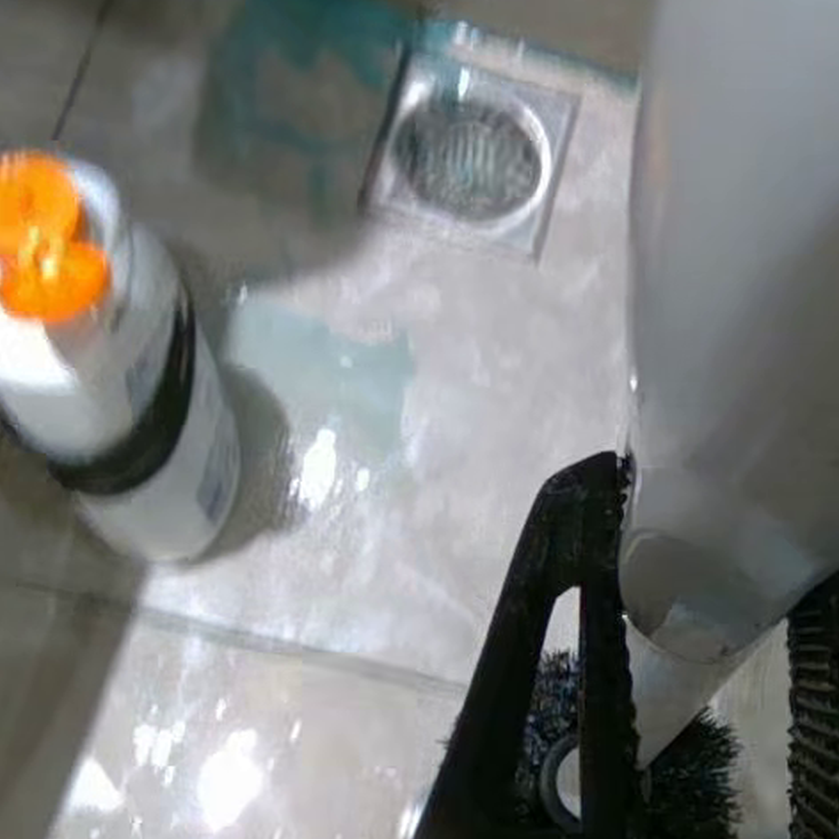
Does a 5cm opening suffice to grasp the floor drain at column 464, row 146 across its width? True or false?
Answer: False
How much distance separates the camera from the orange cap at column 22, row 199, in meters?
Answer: The orange cap at column 22, row 199 sits about 0.316m away.
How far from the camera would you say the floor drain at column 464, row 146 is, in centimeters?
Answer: The depth is 62.8cm.
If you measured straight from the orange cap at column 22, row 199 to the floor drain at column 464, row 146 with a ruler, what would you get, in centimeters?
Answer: Best guess: 34.6cm.
